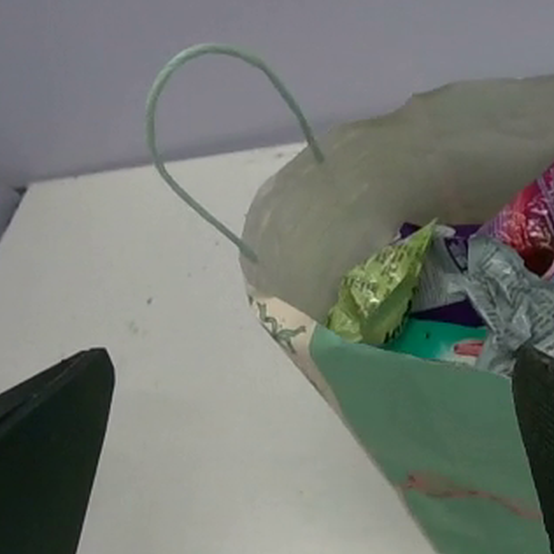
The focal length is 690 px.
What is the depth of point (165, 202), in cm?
83.4
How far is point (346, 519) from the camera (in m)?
0.52
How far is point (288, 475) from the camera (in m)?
0.56
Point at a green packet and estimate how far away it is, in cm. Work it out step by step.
Position in the image: (376, 290)
Endpoints: (354, 267), (415, 289)
Size in pixels = √((415 - 354)² + (289 - 267)²) = 65 px
True size ≈ 3.8 cm
Distance = focal length · true size / size in pixels = 690 · 3.8 / 65 = 40.3 cm
